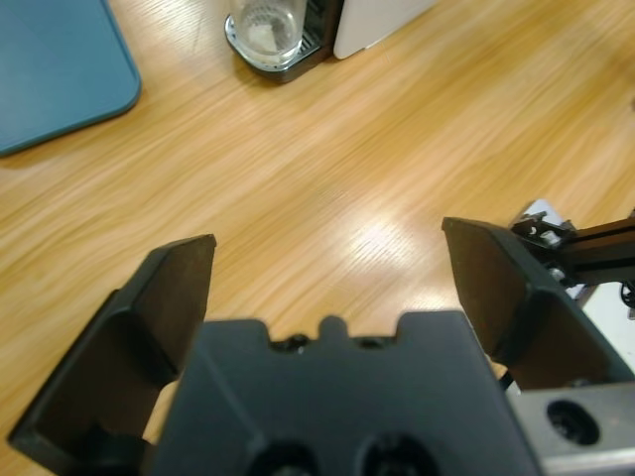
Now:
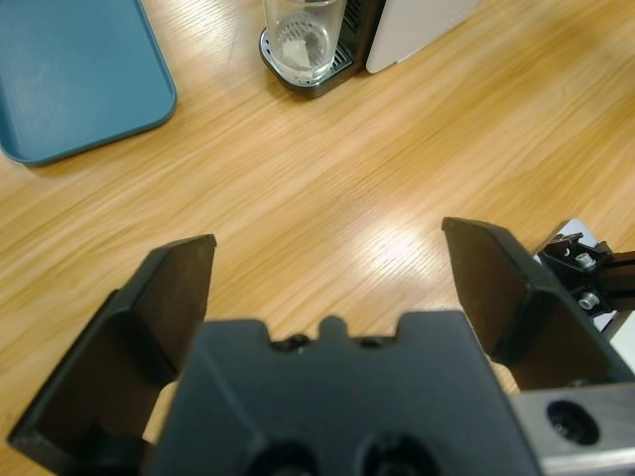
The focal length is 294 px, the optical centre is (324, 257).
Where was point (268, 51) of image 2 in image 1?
[233, 35]
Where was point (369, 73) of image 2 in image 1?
[338, 59]
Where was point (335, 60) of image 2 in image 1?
[303, 46]
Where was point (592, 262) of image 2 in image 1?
[557, 239]
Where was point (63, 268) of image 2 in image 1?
[29, 261]
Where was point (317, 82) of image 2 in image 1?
[285, 67]
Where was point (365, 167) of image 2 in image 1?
[337, 152]
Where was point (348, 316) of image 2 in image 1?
[324, 300]
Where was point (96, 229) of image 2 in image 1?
[62, 220]
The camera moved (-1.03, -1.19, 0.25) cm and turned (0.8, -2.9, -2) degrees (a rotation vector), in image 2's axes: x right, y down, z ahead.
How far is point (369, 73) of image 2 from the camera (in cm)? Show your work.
Match in image 1: (338, 59)
Lens distortion: small
Corrected for the turn = (338, 59) rotated by (-0.8, 2.9, 2) degrees = (360, 65)
Parallax in x = 360 - 369 = -9 px, too small to triangulate
Estimated depth ~ 34.3 cm
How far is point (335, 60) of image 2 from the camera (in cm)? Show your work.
Match in image 1: (303, 46)
Lens distortion: small
Corrected for the turn = (303, 46) rotated by (-0.8, 2.9, 2) degrees = (325, 52)
Parallax in x = 325 - 335 = -10 px
Pixels from centre = 325 - 324 = 1 px
Depth = (focal length * move right - pixels from centre * move ahead) / parallax = (294 * (-1.03) - 1 * 0.25) / (-10) = (-302.82 - 0.25) / (-10) = -303.07 / (-10) = 30.3 cm
